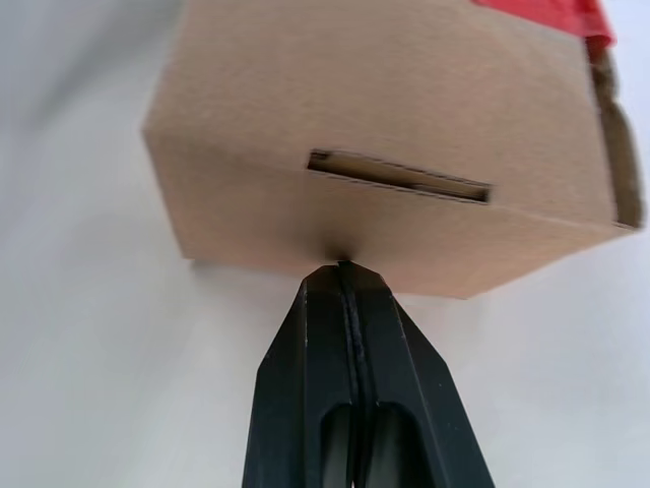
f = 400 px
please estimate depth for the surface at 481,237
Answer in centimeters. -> 7.9 centimeters
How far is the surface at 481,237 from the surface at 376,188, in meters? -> 0.027 meters
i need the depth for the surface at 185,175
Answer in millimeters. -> 67 millimeters
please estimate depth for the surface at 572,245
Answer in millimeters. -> 80 millimeters
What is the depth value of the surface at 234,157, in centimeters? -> 6.2 centimeters
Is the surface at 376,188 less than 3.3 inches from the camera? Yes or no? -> Yes
